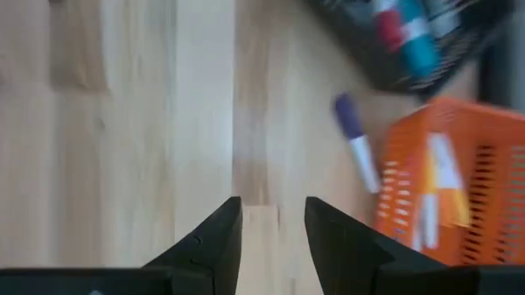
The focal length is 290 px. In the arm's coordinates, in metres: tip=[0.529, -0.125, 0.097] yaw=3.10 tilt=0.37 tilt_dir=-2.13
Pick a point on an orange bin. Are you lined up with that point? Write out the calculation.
Orange bin: pixel (455, 187)
Where the gripper would land: (233, 176)
Offset right in the image ≈ 0.187 m
Offset up in the image ≈ -0.012 m
Image right, in the arm's axes = (cos(yaw), sin(yaw)) = (cos(3.10), sin(3.10)) = (-0.999, 0.042)
Image up, in the arm's axes = (-sin(yaw), cos(yaw)) = (-0.042, -0.999)
Move = offset right * image right + offset up * image up = 0.187 * (-0.999, 0.042) + (-0.012) * (-0.042, -0.999) = (-0.186, 0.020) m
Target = tip + move = (0.529, -0.125) + (-0.186, 0.020) = (0.343, -0.105) m
Distance to move = sqrt((-0.186)^2 + 0.020^2) = 0.187 m
Lined up (within 0.02 m)? 0.187 >= 0.02, so no
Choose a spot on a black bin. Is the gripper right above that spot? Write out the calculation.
Black bin: pixel (411, 42)
Where the gripper would land: (233, 176)
Offset right in the image ≈ 0.119 m
Offset up in the image ≈ 0.095 m
Image right, in the arm's axes = (cos(yaw), sin(yaw)) = (cos(3.10), sin(3.10)) = (-0.999, 0.042)
Image up, in the arm's axes = (-sin(yaw), cos(yaw)) = (-0.042, -0.999)
Move = offset right * image right + offset up * image up = 0.119 * (-0.999, 0.042) + 0.095 * (-0.042, -0.999) = (-0.123, -0.090) m
Target = tip + move = (0.529, -0.125) + (-0.123, -0.090) = (0.406, -0.215) m
Distance to move = sqrt((-0.123)^2 + (-0.090)^2) = 0.152 m
Lined up (within 0.02 m)? 0.152 >= 0.02, so no
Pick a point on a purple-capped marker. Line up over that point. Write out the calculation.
Purple-capped marker: pixel (355, 141)
Where the gripper would land: (233, 176)
Offset right in the image ≈ 0.097 m
Offset up in the image ≈ 0.027 m
Image right, in the arm's axes = (cos(yaw), sin(yaw)) = (cos(3.10), sin(3.10)) = (-0.999, 0.042)
Image up, in the arm's axes = (-sin(yaw), cos(yaw)) = (-0.042, -0.999)
Move = offset right * image right + offset up * image up = 0.097 * (-0.999, 0.042) + 0.027 * (-0.042, -0.999) = (-0.098, -0.023) m
Target = tip + move = (0.529, -0.125) + (-0.098, -0.023) = (0.431, -0.148) m
Distance to move = sqrt((-0.098)^2 + (-0.023)^2) = 0.101 m
Already lined up (within 0.02 m)? 0.101 >= 0.02, so no
